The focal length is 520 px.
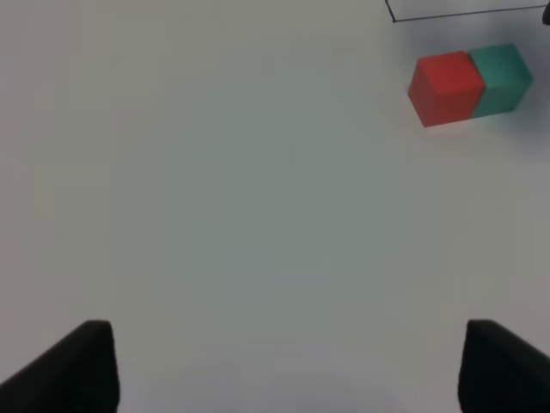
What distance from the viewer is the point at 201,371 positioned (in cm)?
31.5

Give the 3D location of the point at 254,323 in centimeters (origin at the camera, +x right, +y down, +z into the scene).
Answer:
(-1.2, 7.5, 33.1)

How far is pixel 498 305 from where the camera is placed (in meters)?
0.335

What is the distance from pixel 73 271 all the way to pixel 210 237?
94 mm

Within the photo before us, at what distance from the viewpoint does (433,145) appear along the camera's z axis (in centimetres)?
40.6

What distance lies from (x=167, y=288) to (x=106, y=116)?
16.6 cm

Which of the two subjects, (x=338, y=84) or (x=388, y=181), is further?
(x=338, y=84)

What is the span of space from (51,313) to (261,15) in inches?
12.58

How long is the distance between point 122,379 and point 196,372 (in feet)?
0.142

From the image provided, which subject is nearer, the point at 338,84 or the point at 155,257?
the point at 155,257

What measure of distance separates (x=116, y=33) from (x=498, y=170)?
350 mm

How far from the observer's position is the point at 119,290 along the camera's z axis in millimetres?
345

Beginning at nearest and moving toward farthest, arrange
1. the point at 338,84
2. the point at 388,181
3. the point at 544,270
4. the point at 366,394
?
the point at 366,394
the point at 544,270
the point at 388,181
the point at 338,84

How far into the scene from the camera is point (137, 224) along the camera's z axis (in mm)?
372

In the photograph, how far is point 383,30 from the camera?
18.86 inches

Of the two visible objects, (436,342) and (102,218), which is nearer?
(436,342)

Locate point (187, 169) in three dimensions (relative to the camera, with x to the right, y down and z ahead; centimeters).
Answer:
(-6.6, -2.7, 39.8)

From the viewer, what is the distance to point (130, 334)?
1.078 feet

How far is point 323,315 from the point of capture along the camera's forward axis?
333 mm

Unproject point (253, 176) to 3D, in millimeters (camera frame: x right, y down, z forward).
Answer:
(-16, -21, 393)

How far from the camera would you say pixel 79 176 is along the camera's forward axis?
0.396 meters

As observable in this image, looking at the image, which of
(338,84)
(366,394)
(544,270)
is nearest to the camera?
(366,394)

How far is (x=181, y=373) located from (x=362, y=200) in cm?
17.2
